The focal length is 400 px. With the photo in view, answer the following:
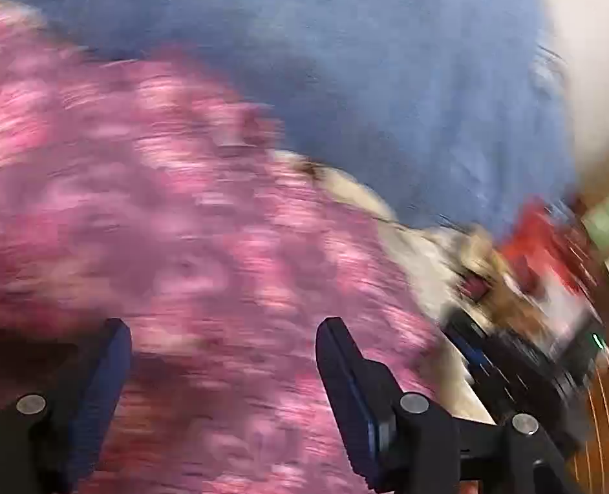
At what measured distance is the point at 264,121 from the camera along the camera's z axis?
341 mm

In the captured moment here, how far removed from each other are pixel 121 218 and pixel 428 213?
52.7cm

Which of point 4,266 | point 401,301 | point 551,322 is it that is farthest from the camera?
point 551,322

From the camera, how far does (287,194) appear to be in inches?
12.97

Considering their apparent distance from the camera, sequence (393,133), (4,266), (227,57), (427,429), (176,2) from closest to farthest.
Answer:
(427,429) → (4,266) → (176,2) → (227,57) → (393,133)

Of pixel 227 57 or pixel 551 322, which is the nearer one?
pixel 227 57

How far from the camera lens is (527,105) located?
597 mm

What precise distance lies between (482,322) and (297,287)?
0.518 m

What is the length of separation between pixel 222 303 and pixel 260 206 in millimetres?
101

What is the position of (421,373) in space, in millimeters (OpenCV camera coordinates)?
(113, 118, 351)

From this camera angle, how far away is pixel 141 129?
0.752ft

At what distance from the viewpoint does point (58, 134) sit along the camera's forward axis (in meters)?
0.173

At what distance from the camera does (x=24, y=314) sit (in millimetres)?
119

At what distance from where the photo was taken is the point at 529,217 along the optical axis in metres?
0.897

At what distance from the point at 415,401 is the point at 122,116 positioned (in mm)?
226

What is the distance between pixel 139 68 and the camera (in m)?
0.247

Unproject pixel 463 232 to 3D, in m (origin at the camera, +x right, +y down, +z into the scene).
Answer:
(0.285, -0.023, 0.669)

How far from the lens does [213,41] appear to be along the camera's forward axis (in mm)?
281

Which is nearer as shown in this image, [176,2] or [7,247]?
[7,247]

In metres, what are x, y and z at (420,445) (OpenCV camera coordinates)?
(0.024, 0.038, 0.068)

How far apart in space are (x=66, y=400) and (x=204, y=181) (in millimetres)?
202

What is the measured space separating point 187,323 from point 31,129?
0.128 meters

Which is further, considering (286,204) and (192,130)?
(286,204)
